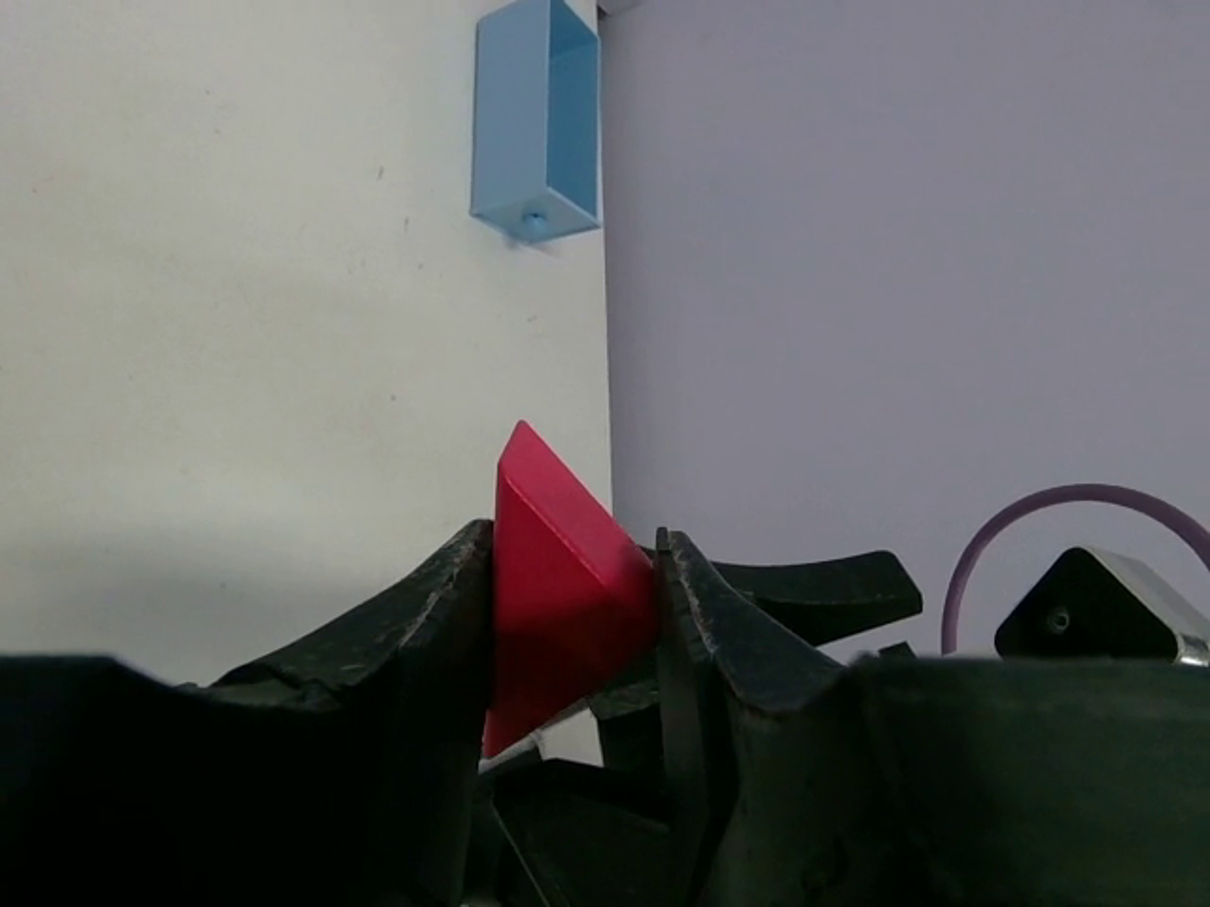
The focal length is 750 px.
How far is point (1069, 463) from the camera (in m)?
0.57
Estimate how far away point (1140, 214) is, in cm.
55.1
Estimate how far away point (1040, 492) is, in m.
0.58
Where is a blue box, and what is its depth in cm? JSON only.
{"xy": [535, 48], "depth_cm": 55.2}
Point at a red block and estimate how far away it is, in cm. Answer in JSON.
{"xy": [573, 615], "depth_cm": 13.1}
